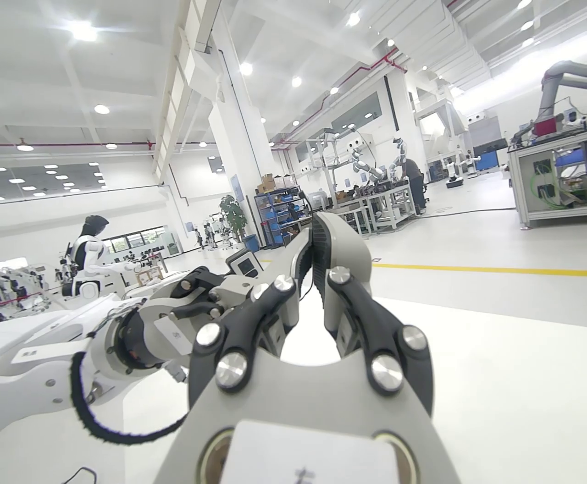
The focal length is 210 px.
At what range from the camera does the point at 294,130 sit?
740.8 centimetres

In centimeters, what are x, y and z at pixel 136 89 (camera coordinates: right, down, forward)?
(-428.3, -336.0, 501.9)

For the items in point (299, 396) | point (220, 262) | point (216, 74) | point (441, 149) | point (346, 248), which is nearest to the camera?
point (299, 396)

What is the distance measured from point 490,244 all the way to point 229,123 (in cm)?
488.9

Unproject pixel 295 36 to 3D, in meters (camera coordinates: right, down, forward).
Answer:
(-0.345, -4.194, 4.522)

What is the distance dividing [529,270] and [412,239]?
5.332 feet

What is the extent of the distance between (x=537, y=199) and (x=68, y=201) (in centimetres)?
1026.0

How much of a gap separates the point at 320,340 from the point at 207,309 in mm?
370

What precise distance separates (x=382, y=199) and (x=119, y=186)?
812.1 cm

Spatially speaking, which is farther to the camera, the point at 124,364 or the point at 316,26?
the point at 316,26

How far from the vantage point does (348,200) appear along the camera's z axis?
4.55 metres

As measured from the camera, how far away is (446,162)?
20.867 feet

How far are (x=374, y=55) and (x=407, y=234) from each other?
5019mm

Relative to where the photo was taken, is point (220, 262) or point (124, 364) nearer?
point (124, 364)

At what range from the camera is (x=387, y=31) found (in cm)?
401.7

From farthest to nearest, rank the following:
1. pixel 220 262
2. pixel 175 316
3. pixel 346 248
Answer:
pixel 220 262
pixel 175 316
pixel 346 248

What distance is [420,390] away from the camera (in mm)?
65

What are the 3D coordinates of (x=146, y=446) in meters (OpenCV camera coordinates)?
(-0.286, 0.380, 0.351)

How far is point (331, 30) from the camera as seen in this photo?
433.8cm

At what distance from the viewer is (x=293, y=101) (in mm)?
6449

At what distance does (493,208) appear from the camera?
11.604ft

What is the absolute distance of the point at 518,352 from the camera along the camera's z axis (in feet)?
1.09

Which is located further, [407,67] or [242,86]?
[407,67]
